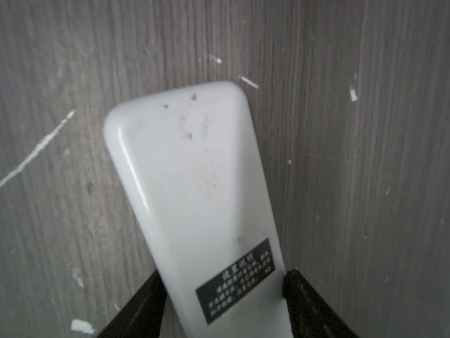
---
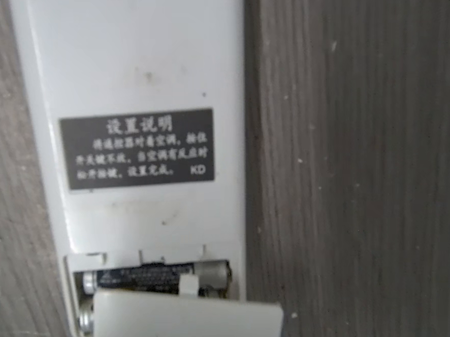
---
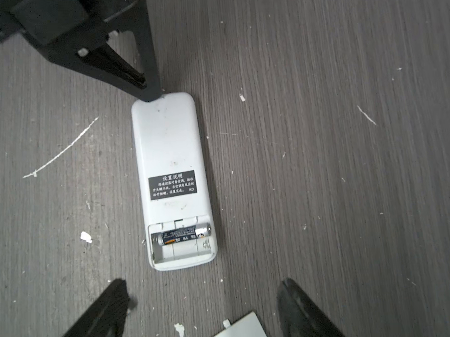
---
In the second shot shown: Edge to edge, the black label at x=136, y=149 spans 0.017 metres.
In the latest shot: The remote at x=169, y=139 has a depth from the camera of 0.184 metres.
